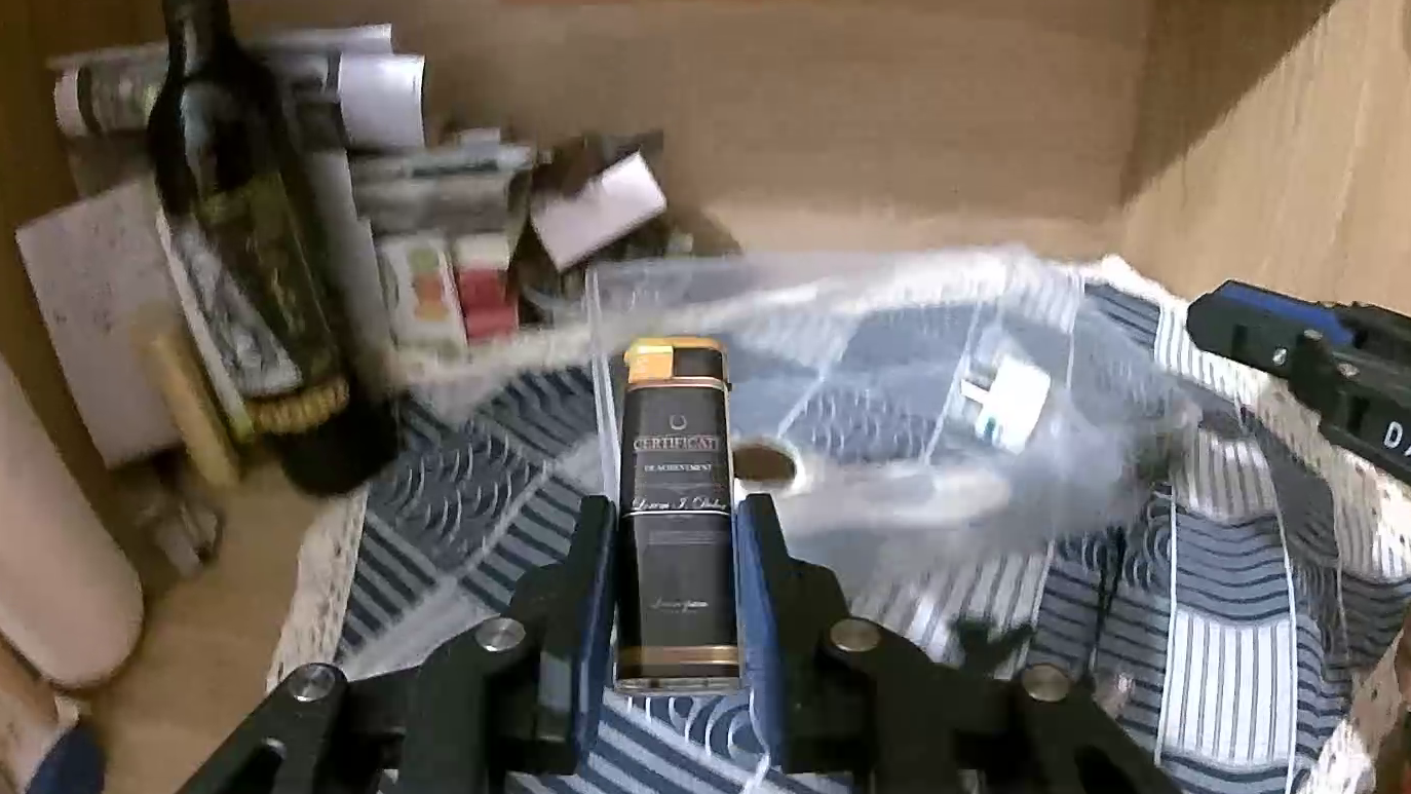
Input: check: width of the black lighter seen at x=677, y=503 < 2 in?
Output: yep
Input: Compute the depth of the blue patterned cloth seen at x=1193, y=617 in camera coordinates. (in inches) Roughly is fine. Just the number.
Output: 8
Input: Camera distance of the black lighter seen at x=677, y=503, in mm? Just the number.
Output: 121
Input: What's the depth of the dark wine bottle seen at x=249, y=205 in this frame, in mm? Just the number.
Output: 196
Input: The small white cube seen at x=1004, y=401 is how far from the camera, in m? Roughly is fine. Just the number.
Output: 0.29
